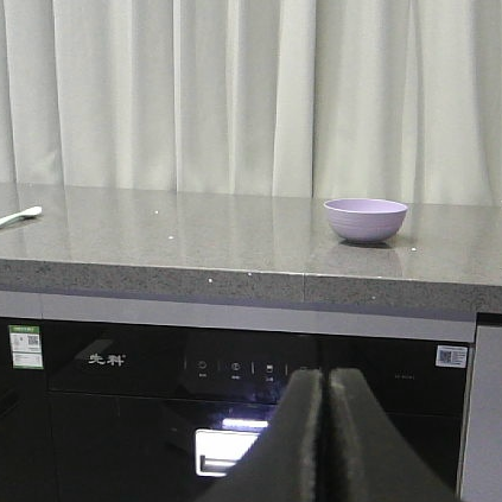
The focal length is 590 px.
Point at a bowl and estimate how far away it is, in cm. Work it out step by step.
Position in the image: (361, 220)
Edges: (329, 220), (402, 220)
Size in the image = 402 - 329 = 73 px
Actual size ~ 11.2 cm
Distance from the camera = focal length * actual size / size in the image = 590 * 11.2 / 73 = 90.5 cm
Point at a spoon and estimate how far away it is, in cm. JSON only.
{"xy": [32, 213], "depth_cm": 103.8}
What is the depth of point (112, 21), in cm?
132.4
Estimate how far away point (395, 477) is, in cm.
8.0
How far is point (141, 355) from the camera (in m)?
0.828
